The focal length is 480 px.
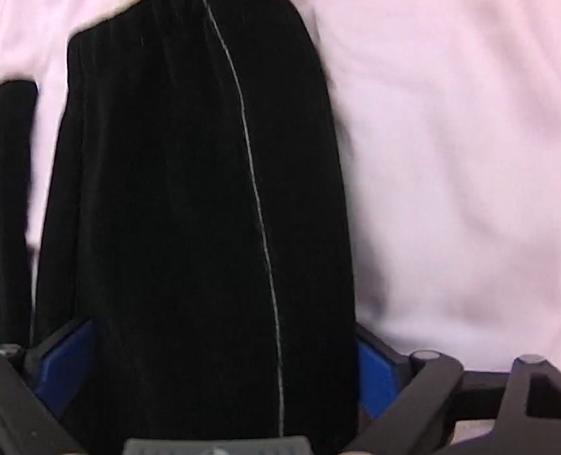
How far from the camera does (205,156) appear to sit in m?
0.180

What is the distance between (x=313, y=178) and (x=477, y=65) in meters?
0.067

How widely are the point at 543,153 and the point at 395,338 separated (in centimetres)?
7.2

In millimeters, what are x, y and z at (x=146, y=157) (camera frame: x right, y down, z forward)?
(-56, -29, 194)

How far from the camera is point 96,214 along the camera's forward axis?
19.2 centimetres

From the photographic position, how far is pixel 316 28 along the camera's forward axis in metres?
0.174

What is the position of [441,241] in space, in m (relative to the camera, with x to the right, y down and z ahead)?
(0.049, 0.005, 0.139)

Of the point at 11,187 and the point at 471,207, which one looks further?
the point at 11,187

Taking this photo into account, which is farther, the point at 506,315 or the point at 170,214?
the point at 170,214

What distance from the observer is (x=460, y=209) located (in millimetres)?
138

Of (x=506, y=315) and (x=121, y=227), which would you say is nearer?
(x=506, y=315)

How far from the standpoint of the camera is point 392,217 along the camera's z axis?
0.149 m

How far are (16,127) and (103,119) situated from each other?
13.2cm

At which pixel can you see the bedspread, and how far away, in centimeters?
[448, 39], 14.6 centimeters

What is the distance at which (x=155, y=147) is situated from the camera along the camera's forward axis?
0.194m

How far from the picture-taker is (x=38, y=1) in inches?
12.04

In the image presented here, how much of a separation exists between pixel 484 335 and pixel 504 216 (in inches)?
1.37

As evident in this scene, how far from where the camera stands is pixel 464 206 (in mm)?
137
